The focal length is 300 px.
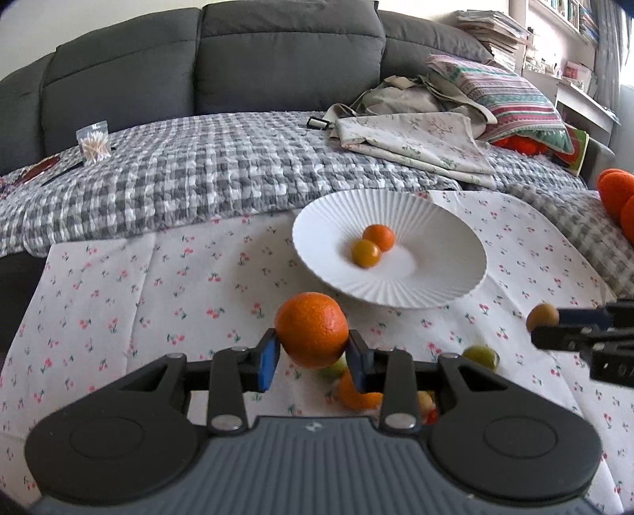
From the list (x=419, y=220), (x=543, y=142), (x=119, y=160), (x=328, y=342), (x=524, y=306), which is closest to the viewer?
(x=328, y=342)

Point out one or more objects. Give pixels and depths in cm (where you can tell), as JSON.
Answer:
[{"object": "white ribbed plate", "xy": [436, 285], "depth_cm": 27.3}, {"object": "small clear container", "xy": [94, 142]}, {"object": "dark sofa", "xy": [277, 60], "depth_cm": 69.9}, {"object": "grey checked blanket", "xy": [198, 174], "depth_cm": 37.9}]

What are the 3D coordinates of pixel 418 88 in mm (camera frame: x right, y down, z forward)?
(292, -498, 680)

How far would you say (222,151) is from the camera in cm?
41.4

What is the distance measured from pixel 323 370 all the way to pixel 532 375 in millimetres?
197

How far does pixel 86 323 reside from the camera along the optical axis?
24.0 centimetres

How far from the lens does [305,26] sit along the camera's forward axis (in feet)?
2.223

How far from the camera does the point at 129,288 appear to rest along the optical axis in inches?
11.14

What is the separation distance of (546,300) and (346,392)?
0.280 m

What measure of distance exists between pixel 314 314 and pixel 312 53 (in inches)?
34.04

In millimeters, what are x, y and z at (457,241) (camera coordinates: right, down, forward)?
(168, -29, 316)

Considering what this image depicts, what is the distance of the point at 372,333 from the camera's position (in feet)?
0.825

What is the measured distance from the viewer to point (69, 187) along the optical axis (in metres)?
0.342

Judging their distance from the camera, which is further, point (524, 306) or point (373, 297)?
point (524, 306)

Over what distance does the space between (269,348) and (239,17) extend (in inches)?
38.99

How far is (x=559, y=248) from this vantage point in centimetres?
33.0

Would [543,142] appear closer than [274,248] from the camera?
No

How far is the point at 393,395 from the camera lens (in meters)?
0.072
